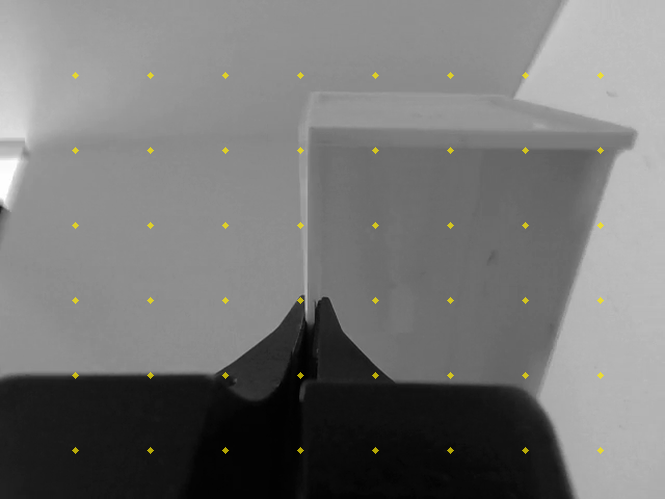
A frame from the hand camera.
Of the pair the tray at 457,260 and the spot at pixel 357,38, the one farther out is the spot at pixel 357,38.
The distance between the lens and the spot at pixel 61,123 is 63 cm.
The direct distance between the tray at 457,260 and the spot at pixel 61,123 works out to 68 cm.
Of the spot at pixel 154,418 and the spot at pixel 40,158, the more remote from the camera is the spot at pixel 40,158.
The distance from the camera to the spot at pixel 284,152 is 68 cm.
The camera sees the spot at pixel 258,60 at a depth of 55 cm.
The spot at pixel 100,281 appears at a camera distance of 57 cm.
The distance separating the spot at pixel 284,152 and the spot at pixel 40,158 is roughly 37 cm.
